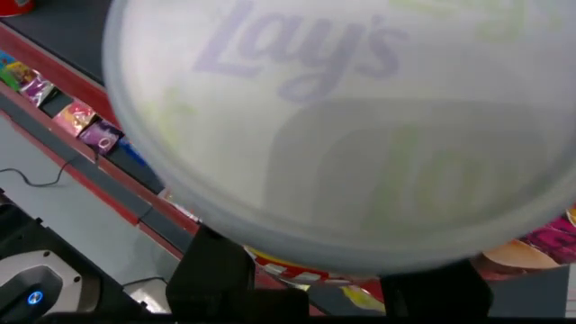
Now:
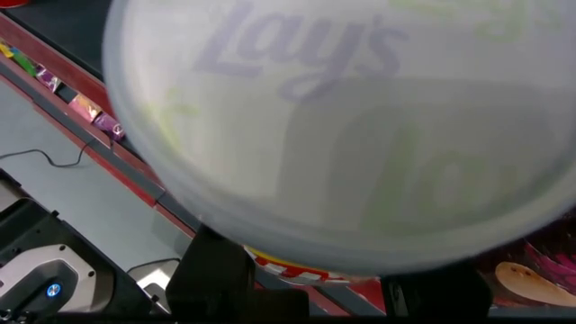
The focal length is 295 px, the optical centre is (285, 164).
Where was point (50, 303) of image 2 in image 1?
[32, 311]
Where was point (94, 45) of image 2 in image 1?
[93, 53]
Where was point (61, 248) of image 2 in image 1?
[45, 254]
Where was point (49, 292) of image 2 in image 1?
[30, 300]
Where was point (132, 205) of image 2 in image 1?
[114, 225]
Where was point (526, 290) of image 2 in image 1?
[514, 262]
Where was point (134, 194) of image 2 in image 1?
[116, 213]
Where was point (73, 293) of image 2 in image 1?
[56, 300]
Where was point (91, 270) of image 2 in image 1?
[77, 275]
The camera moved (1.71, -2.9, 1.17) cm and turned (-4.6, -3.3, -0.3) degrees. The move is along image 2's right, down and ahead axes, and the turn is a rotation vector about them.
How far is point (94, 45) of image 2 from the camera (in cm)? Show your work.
Match in image 1: (93, 53)
Lens distortion: small
Without the rotation = (93, 53) rotated by (4.6, 3.3, 0.3) degrees = (111, 29)
Shift in x = 111 - 94 = 17 px
Pixels from centre = 111 - 285 = -174 px
Depth = (focal length · move right - pixels from centre · move ahead) / shift = (295 · 1.71 - (-174) · 1.17) / 17 = (504.45 - (-203.58)) / 17 = 708.03 / 17 = 41.6 cm
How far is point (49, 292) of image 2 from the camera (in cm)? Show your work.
Match in image 1: (30, 300)
Lens distortion: small
Without the rotation = (30, 300) rotated by (4.6, 3.3, 0.3) degrees = (65, 266)
Shift in y = 266 - 292 = -26 px
Pixels from centre = 266 - 164 = 102 px
Depth = (focal length · move down - pixels from centre · move ahead) / shift = (295 · (-2.9) - 102 · 1.17) / (-26) = (-855.5 - 119.34) / (-26) = -974.84 / (-26) = 37.5 cm
